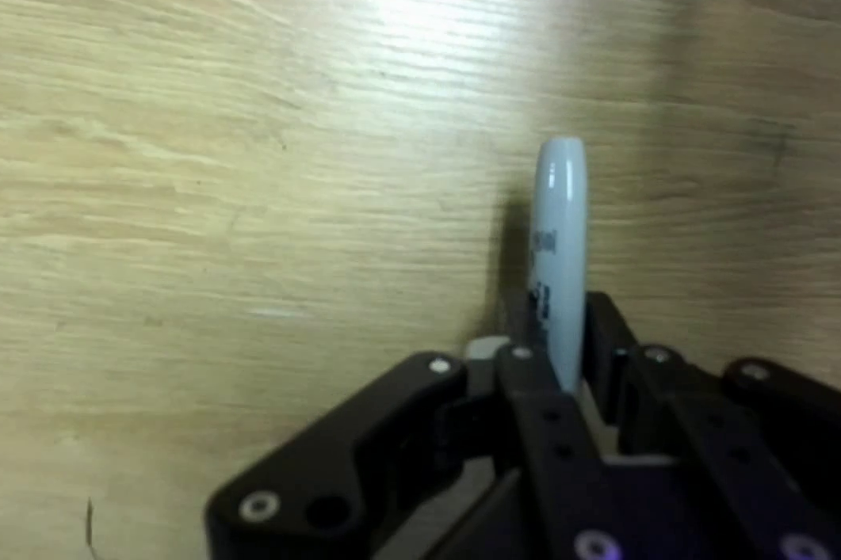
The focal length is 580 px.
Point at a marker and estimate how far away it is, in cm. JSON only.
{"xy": [559, 192], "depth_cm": 15.5}
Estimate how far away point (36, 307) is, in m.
0.202
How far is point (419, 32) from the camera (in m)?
0.195
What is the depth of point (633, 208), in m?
0.211
